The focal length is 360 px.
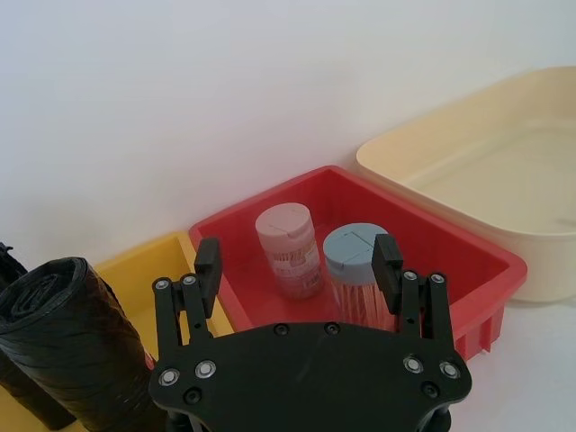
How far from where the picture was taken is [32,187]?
0.962ft

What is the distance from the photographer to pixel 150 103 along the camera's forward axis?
1.039 feet

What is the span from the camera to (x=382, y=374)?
10.3cm

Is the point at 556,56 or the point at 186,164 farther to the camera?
the point at 556,56

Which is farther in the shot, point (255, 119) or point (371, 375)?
point (255, 119)

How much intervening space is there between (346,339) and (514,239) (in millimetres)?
196

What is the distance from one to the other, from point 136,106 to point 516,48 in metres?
0.530

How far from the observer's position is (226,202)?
15.16 inches

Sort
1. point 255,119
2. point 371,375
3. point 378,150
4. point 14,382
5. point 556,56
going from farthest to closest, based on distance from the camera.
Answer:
point 556,56 > point 378,150 > point 255,119 > point 14,382 > point 371,375

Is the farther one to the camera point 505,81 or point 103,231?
point 505,81

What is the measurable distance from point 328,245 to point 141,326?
0.702 ft

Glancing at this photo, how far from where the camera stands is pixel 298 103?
15.26 inches

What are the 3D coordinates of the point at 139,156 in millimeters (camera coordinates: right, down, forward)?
(-137, -56, 327)

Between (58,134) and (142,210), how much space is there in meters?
0.095

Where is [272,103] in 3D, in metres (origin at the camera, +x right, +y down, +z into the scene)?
(-0.016, -0.119, 0.373)

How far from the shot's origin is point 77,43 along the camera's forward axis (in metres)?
0.277

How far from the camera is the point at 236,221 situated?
0.384 meters

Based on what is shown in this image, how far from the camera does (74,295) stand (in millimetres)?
155

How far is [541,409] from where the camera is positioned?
22.6 centimetres

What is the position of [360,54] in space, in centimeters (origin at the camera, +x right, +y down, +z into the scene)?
(8.4, -18.7, 40.5)

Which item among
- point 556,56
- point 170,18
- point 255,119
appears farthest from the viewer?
point 556,56

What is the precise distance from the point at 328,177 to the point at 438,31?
0.242 metres

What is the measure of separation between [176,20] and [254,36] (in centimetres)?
7.4
